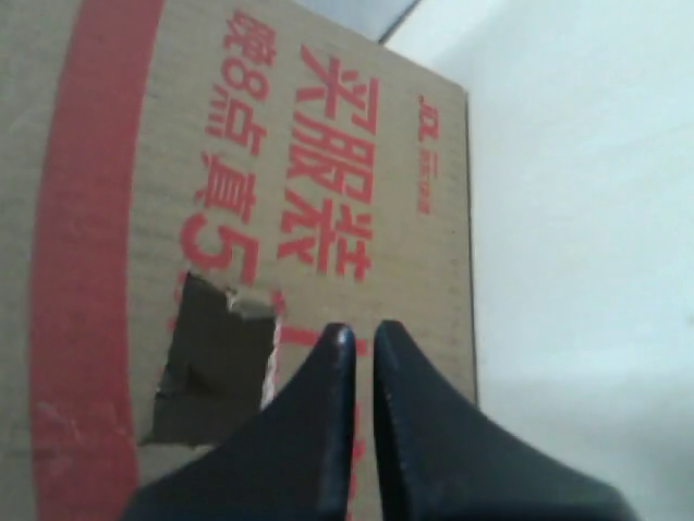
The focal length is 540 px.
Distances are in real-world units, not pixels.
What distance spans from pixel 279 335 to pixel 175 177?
0.052 metres

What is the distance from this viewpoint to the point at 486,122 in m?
0.239

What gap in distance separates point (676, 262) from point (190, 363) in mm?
134

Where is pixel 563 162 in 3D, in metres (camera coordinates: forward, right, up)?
(0.195, 0.079, 0.036)

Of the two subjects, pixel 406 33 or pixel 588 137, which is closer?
pixel 588 137

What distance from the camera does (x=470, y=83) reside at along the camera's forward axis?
258 millimetres

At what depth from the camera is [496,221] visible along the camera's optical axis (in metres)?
0.215

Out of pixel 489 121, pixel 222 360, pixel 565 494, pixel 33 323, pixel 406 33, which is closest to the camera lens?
pixel 565 494

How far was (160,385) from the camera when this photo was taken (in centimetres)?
13.0

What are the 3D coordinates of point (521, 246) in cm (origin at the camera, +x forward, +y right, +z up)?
(20.1, 6.5, 0.5)

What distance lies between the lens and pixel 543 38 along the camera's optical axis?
0.733 feet

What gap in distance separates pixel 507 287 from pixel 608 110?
0.232 ft

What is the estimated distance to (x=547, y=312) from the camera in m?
0.184

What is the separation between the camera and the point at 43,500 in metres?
0.112

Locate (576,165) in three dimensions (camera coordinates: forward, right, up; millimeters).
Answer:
(190, 81, 34)

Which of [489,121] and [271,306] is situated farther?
[489,121]

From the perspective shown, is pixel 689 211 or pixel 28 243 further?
pixel 689 211

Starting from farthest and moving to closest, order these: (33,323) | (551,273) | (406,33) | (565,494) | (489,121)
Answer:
(406,33) → (489,121) → (551,273) → (33,323) → (565,494)

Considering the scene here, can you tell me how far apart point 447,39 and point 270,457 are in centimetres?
27.1

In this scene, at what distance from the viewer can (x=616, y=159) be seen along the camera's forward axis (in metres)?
0.177

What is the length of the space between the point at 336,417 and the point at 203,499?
0.088 feet

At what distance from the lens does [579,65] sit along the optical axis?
202 mm
